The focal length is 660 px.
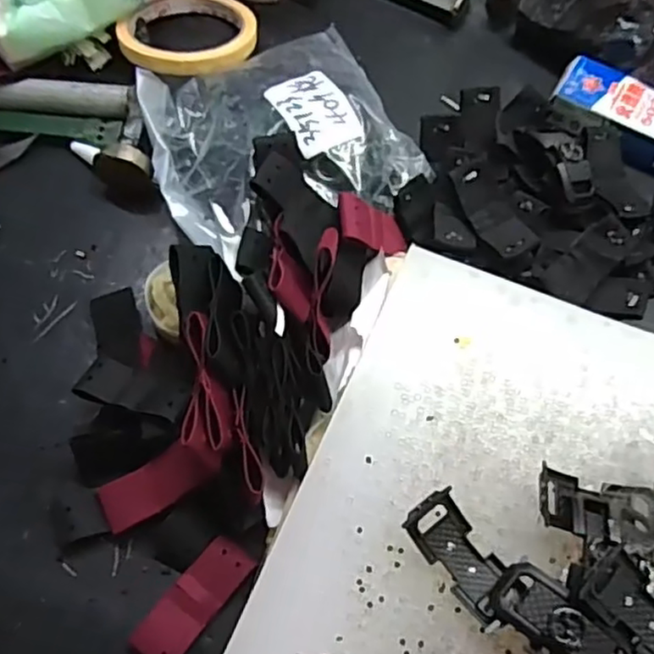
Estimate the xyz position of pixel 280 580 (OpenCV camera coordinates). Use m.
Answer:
(-0.021, 0.112, 0.281)

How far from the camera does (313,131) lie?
39.1cm

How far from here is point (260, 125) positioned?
393 mm

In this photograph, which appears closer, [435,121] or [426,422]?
[426,422]

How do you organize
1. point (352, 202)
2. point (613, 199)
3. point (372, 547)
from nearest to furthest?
point (372, 547), point (352, 202), point (613, 199)

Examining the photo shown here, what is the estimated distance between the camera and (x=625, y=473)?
0.308 meters

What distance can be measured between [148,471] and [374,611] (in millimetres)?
131

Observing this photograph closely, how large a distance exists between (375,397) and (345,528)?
6.5 cm

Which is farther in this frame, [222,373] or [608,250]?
[608,250]

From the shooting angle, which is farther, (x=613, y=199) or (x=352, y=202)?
(x=613, y=199)

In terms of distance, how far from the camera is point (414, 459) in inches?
12.11

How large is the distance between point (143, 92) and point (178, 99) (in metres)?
0.025

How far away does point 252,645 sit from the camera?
10.58 inches

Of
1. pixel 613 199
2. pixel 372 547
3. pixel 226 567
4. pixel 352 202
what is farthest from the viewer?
pixel 613 199

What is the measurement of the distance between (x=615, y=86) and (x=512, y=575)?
1.070 ft

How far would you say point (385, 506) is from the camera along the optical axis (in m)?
0.297

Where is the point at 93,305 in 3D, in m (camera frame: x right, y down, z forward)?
(-0.138, -0.012, 0.384)

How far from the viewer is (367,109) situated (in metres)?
0.405

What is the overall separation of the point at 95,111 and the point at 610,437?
365 mm

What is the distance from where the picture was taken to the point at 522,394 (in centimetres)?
32.4

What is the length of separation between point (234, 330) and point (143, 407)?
6.1 centimetres

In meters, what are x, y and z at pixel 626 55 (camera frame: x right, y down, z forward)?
(0.191, -0.172, 0.450)

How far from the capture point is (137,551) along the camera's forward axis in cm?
33.0
